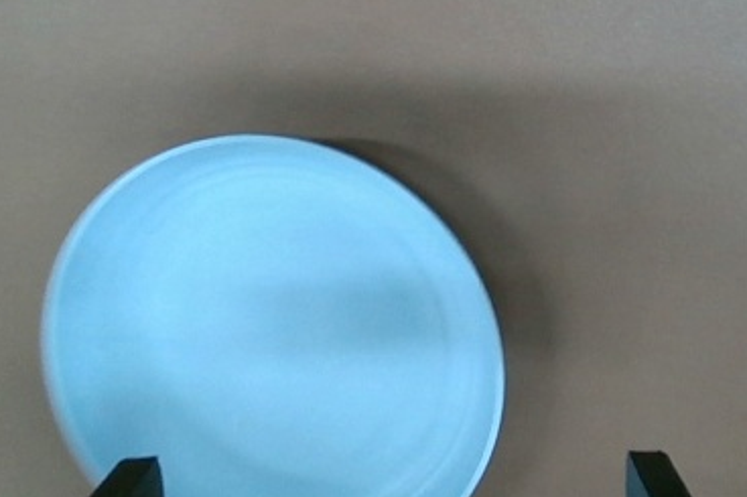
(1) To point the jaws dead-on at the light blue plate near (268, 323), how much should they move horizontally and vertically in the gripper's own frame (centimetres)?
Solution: Left by 7 centimetres, then down by 2 centimetres.
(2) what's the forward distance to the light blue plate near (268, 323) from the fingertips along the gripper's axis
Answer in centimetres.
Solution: 18 centimetres.
